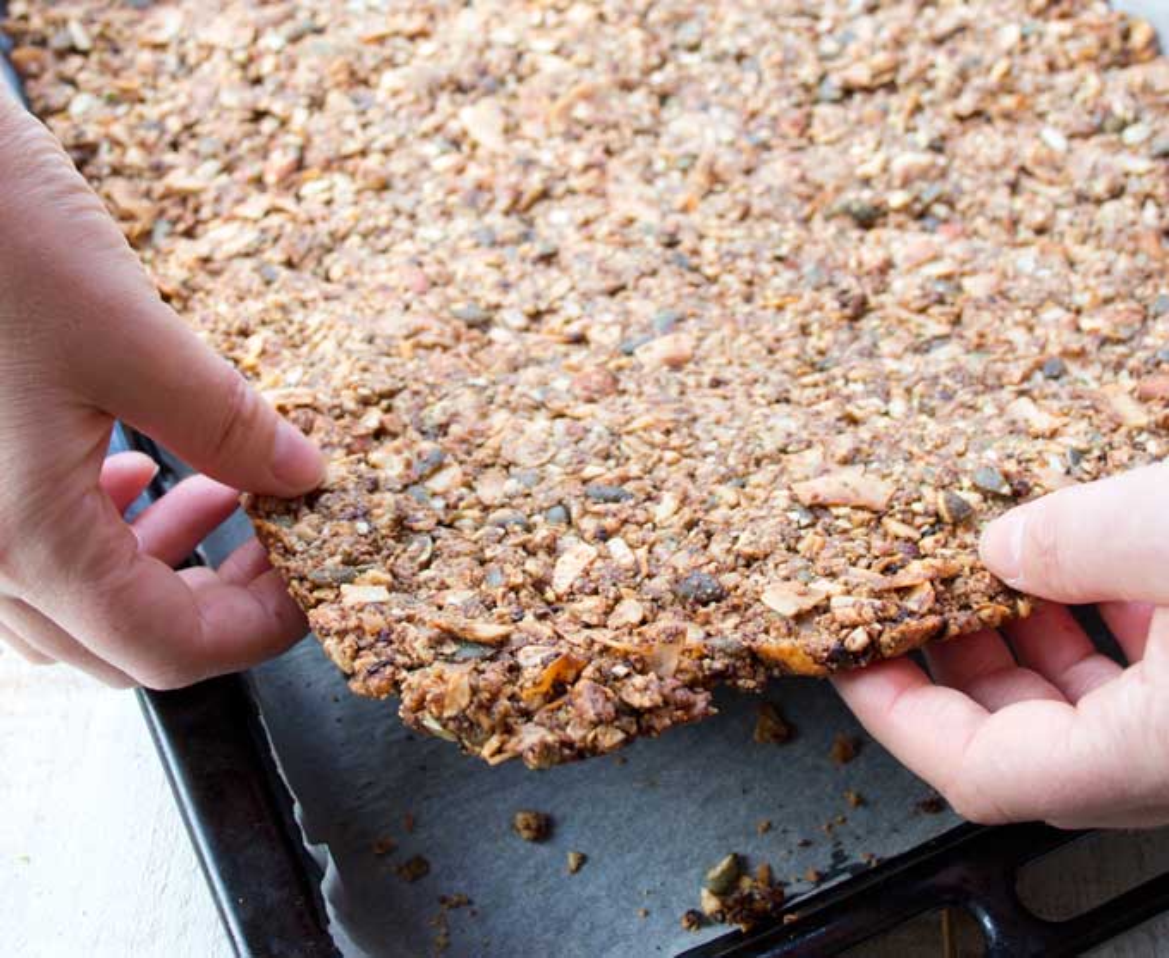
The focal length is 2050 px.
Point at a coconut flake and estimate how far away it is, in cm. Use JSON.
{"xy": [844, 491], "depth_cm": 43.7}
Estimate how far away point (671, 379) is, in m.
0.470
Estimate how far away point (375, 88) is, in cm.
54.1
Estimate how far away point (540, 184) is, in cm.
51.3
